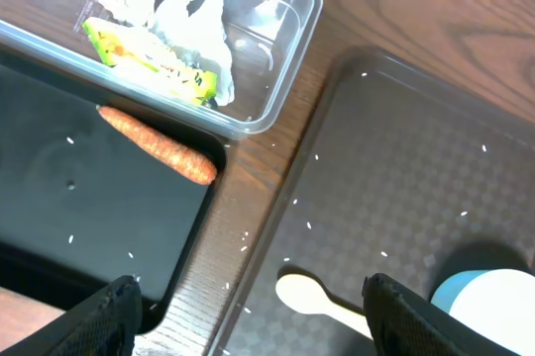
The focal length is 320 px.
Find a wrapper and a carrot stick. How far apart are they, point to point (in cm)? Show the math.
Wrapper: pixel (150, 63), depth ~ 28.7 cm
Carrot stick: pixel (160, 147), depth ~ 30.1 cm
Difference across the image ~ 7.4 cm
Depth difference = 30.1 - 28.7 = 1.4 cm
Straight-line distance = sqrt(difference across the image**2 + depth difference**2) = sqrt(7.4**2 + 1.4**2) = 7.5 cm
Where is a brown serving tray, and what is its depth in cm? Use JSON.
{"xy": [406, 168], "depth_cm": 34.2}
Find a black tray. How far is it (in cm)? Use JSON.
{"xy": [11, 199], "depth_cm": 30.6}
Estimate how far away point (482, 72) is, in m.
0.361
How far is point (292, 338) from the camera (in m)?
0.319
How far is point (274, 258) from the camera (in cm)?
32.4
